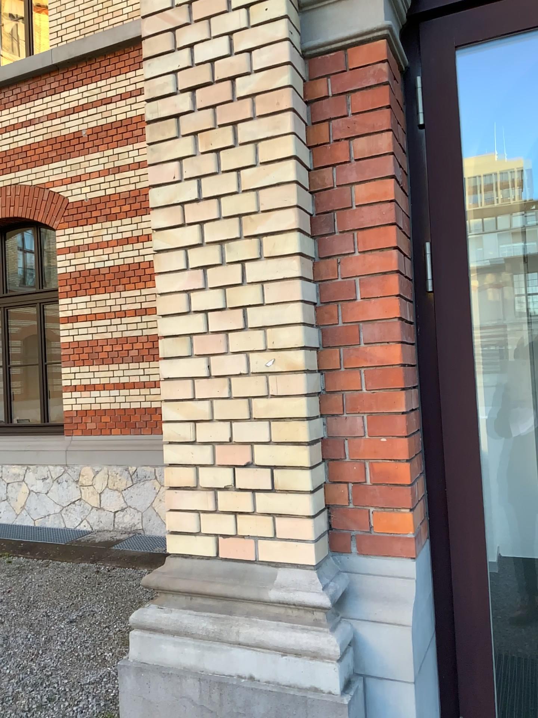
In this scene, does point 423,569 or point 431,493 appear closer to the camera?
point 423,569

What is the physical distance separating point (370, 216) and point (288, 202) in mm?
251

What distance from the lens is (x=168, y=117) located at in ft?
6.30

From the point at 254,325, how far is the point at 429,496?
0.78m

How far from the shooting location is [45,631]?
3.85 m

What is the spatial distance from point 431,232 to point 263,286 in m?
0.61

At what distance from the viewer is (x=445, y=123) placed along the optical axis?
192 centimetres

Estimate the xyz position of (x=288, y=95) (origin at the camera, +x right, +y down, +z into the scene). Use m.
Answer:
(0.06, -0.76, 1.77)

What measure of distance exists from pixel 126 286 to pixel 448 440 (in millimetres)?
1179

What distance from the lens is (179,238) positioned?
1.90 m

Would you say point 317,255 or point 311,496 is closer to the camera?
point 311,496

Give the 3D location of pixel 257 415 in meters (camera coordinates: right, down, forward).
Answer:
(-0.03, 0.19, 1.79)

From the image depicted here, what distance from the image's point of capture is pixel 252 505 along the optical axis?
1.79m

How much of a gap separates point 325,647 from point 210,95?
165 cm

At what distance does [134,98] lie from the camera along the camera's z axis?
197 cm

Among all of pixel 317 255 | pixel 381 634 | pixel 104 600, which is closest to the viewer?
pixel 381 634

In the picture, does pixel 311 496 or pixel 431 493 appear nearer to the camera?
pixel 311 496

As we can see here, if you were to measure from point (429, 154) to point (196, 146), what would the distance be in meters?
0.76

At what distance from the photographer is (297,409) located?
1760mm

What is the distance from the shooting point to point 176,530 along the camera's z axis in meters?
1.89

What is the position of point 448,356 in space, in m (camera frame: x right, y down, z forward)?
(0.58, 0.02, 1.92)

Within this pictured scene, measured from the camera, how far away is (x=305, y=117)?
1860mm

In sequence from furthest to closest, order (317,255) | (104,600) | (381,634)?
(104,600) > (317,255) > (381,634)
